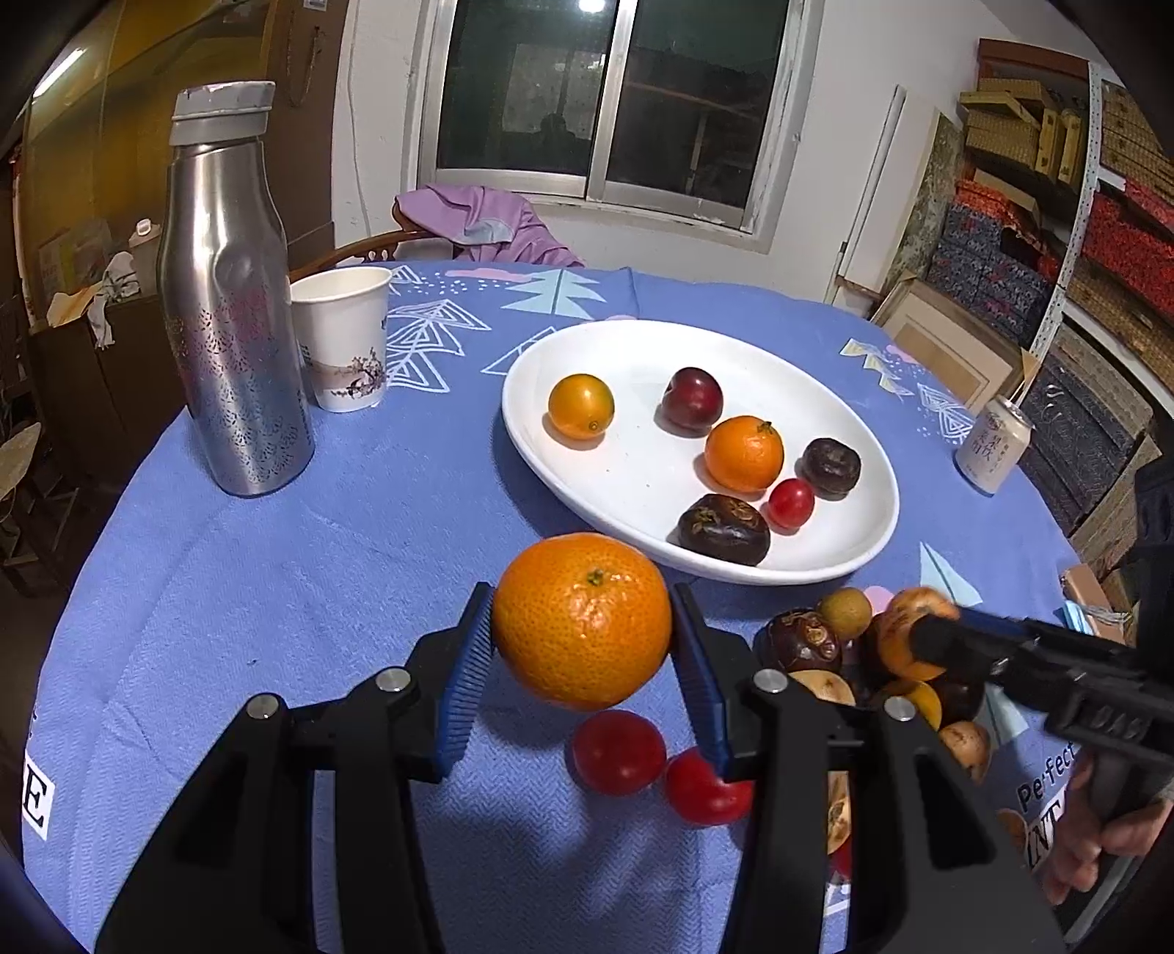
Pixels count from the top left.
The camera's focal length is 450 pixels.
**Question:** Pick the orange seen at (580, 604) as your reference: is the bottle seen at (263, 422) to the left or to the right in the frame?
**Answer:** Left

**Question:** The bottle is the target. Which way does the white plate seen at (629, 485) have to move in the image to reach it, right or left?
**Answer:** Left

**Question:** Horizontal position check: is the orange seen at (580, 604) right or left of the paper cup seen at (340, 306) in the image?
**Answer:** Right

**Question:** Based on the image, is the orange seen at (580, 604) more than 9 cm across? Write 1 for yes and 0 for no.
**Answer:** 0

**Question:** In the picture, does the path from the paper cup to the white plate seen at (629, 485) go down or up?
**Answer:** Down

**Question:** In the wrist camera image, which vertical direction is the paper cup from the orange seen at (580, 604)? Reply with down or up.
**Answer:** Up

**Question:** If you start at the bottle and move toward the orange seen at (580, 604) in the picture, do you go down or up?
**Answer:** Down

